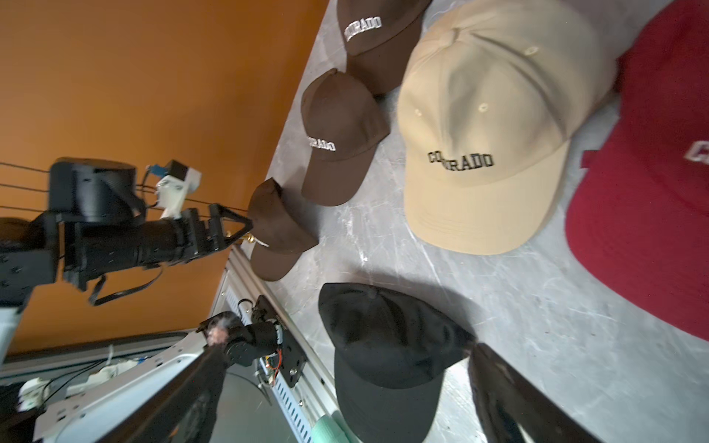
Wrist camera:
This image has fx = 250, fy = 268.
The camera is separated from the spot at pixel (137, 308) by 64.9 cm.
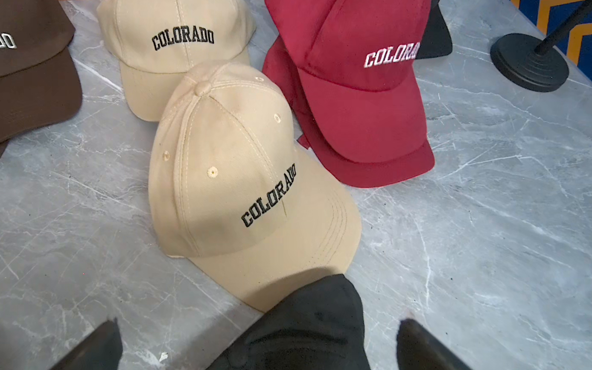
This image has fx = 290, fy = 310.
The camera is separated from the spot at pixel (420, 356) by 9.3 cm.
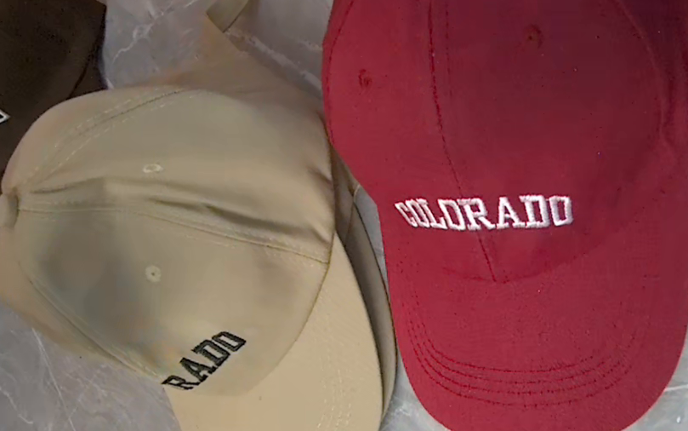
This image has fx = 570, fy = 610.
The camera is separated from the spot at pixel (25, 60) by 52.3 cm.
